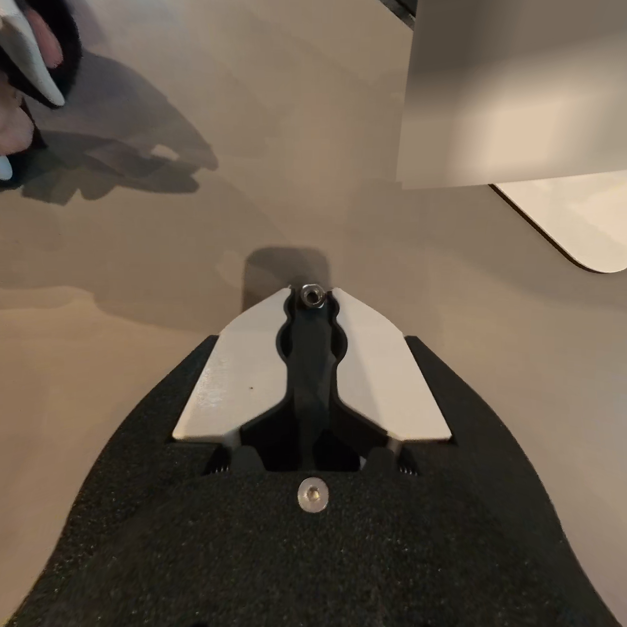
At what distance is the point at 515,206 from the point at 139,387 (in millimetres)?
256

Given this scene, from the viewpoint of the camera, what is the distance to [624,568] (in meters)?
0.128

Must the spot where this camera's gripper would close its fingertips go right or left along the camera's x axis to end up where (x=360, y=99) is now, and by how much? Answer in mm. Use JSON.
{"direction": "right", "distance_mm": 34}

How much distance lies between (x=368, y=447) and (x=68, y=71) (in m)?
0.179

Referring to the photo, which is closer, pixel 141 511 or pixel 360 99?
pixel 141 511

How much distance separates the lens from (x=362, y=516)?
45 millimetres

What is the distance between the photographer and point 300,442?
0.128 meters

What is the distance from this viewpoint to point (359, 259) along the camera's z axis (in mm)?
159

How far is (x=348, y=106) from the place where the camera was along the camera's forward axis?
19.1cm

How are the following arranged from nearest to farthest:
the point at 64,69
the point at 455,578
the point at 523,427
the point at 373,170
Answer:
1. the point at 455,578
2. the point at 64,69
3. the point at 523,427
4. the point at 373,170

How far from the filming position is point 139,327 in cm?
13.4

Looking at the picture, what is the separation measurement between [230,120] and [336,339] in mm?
170

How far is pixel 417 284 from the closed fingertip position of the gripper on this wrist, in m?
0.065

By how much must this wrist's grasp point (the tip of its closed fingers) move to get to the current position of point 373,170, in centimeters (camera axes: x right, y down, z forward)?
(4.0, -8.6, 3.6)

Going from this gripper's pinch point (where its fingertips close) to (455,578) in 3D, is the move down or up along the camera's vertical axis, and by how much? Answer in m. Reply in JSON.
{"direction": "down", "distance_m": 0.050}

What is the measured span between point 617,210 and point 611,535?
20.3 centimetres

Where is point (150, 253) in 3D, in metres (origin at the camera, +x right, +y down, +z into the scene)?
(-0.090, -0.033, 0.145)

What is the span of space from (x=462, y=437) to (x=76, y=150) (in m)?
0.237

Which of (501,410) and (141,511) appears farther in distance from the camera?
(501,410)

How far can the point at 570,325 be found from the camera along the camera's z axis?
0.162 m

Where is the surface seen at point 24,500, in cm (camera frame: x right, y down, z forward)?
(-12.1, 7.8, 11.0)

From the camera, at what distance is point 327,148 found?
0.587ft

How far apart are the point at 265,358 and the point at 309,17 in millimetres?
284

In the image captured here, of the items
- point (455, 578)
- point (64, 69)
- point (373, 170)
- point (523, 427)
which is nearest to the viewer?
point (455, 578)

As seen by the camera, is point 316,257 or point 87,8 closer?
point 316,257

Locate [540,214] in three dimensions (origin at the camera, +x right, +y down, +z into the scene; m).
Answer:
(0.154, -0.067, 0.178)

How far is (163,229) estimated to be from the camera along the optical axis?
15.0cm
